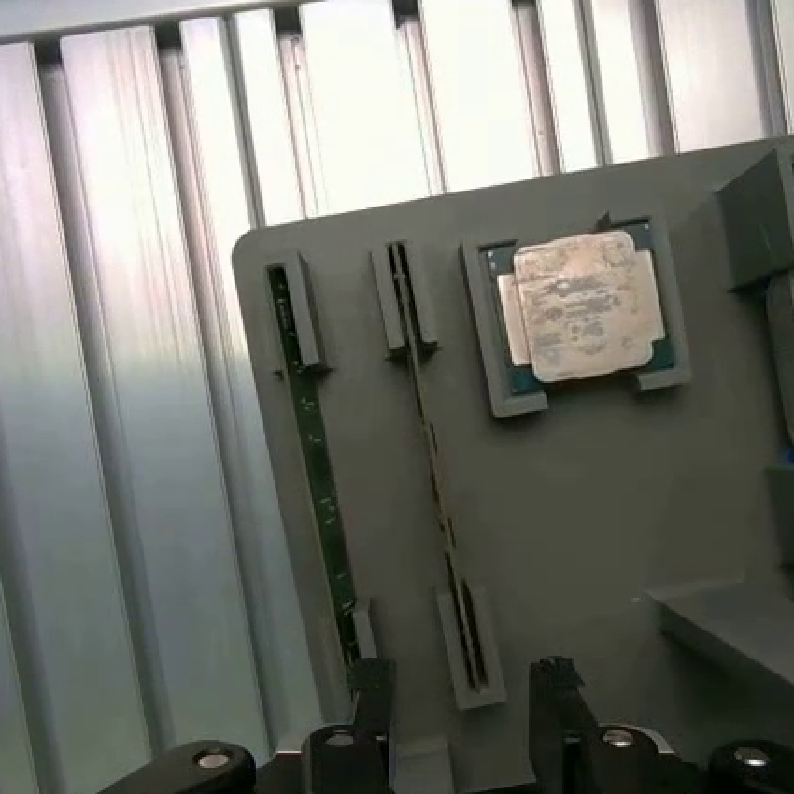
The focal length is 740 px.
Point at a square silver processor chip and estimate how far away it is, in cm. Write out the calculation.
Location: (587, 288)
Opposite edges: (578, 235), (600, 374)
Size in the image = sqrt((600 - 578)^2 + (374 - 235)^2) = 141 px
Physical size: about 4.3 cm
Depth = focal length * physical size / size in the image = 740 * 4.3 / 141 = 22.6 cm
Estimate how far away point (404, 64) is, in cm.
24.6
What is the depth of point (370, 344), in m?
0.239
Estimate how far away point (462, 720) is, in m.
0.241
